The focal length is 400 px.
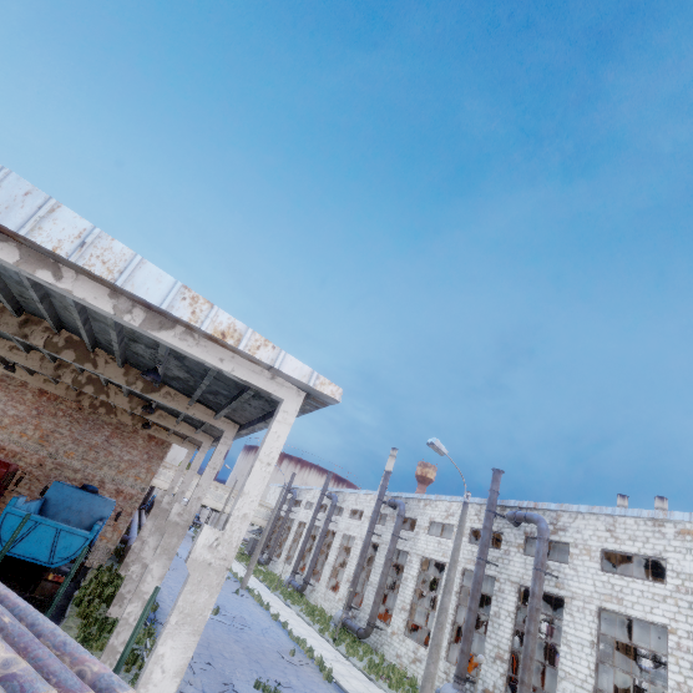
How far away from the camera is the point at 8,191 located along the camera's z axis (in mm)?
7076

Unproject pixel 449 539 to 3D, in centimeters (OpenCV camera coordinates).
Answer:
(731, 1367, 2754)

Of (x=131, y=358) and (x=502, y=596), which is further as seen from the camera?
(x=502, y=596)

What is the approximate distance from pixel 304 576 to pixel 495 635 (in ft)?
89.1

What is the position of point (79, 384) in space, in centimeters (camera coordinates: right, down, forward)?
(-1183, 175, 1820)

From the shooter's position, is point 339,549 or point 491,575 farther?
point 339,549

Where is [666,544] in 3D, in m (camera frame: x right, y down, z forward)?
(13.76, 8.53, 16.36)

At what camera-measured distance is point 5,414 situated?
23.0 metres

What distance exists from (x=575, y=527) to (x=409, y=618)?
1403cm

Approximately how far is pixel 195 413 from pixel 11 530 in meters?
6.82

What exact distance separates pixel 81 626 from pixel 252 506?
1199cm

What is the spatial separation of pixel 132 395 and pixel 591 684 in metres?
23.8

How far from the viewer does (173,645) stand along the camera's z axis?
6584mm

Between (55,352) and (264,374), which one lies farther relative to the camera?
(55,352)

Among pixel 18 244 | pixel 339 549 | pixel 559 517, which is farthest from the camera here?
pixel 339 549

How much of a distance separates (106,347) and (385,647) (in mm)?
27615

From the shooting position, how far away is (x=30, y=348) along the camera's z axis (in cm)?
1759

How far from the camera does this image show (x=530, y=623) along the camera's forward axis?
1841 cm

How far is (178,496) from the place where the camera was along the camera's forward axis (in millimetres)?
18616

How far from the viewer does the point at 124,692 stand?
146 inches

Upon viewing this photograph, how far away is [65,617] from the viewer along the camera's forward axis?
14.3 m

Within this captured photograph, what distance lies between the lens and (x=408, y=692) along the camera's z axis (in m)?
20.0

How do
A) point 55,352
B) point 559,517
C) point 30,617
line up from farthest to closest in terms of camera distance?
point 559,517 → point 55,352 → point 30,617
